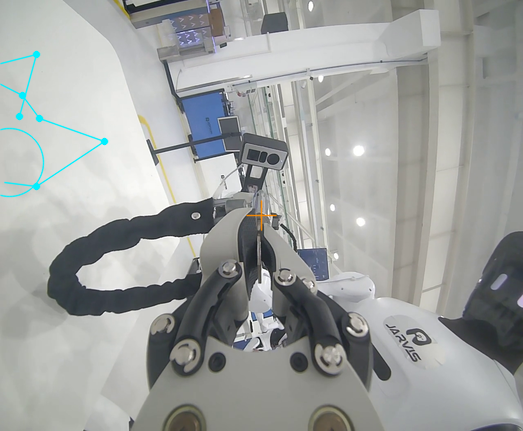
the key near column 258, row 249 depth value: 5 inches
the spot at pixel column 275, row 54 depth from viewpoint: 126 inches
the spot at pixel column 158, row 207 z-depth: 22 inches
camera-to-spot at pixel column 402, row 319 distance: 13 inches
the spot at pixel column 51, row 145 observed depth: 10 inches
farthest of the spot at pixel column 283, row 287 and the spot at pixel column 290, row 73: the spot at pixel column 290, row 73
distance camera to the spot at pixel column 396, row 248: 155 inches
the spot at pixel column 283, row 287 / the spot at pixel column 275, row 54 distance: 168 inches
